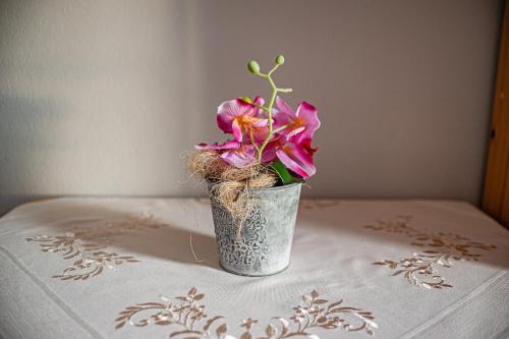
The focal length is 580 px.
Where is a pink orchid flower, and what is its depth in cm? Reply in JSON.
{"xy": [232, 153], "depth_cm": 73.0}
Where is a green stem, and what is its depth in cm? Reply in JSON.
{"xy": [269, 114], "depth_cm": 72.3}
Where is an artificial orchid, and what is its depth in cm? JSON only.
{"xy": [268, 131], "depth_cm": 74.4}
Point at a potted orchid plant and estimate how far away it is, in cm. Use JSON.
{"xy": [258, 177], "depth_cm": 72.8}
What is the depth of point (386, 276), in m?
0.76
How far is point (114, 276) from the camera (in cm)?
75.7
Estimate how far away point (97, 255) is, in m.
0.82
